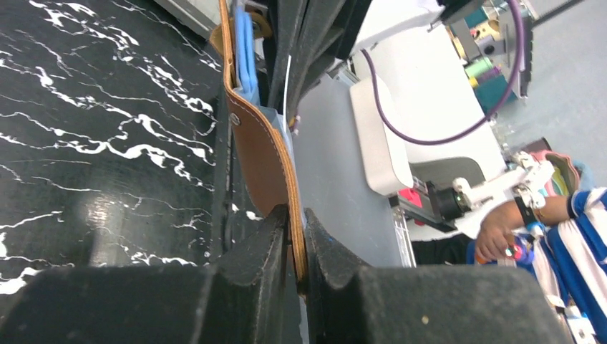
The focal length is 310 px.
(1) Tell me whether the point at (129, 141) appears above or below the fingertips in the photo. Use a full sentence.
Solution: In the photo, the point at (129, 141) is above the fingertips.
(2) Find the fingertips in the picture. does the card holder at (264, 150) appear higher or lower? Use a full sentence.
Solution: The card holder at (264, 150) is higher in the picture.
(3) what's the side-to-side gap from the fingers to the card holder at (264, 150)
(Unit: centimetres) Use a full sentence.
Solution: To line the gripper up with the card holder at (264, 150), it needs to move 1.3 cm to the left.
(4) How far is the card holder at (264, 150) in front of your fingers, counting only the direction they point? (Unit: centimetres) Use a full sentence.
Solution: The remaining forward travel before the fingers are even with the card holder at (264, 150) is 1.7 cm.
